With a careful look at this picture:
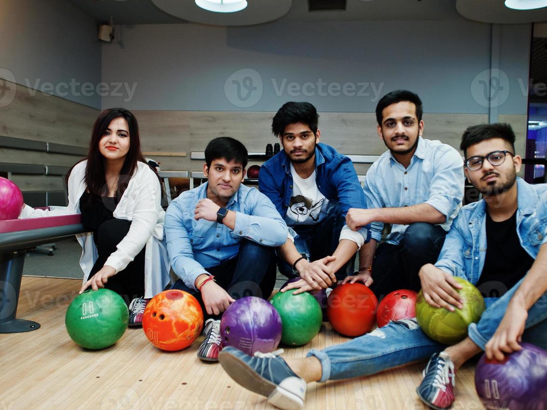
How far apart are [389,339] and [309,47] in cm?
558

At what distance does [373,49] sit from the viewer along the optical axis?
6.28 metres

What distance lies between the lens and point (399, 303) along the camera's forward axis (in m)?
1.80

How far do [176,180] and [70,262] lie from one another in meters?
2.36

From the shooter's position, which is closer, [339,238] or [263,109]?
[339,238]

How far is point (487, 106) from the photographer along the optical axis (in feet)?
20.3

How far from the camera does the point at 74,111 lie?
19.8 ft

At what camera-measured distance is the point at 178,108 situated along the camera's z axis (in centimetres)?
662

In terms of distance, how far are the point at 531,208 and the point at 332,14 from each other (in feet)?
17.2

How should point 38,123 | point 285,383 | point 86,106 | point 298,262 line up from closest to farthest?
point 285,383 < point 298,262 < point 38,123 < point 86,106

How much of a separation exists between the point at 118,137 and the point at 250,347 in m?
1.30

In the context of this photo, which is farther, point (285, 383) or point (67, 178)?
point (67, 178)

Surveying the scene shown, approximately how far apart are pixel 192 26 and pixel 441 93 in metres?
3.75

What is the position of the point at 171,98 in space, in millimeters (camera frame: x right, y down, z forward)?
(-1523, -1596, 6625)

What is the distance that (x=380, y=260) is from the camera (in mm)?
2363

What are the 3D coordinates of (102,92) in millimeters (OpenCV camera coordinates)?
(-2611, -1709, 6747)

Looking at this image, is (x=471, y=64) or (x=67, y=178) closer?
(x=67, y=178)

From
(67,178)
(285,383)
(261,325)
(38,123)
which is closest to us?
(285,383)

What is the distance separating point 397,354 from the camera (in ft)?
4.97

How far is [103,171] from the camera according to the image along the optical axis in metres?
2.36

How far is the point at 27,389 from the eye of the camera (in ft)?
4.83

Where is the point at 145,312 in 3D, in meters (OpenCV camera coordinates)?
(-0.52, 0.44, 1.80)

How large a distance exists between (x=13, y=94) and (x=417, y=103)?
180 inches
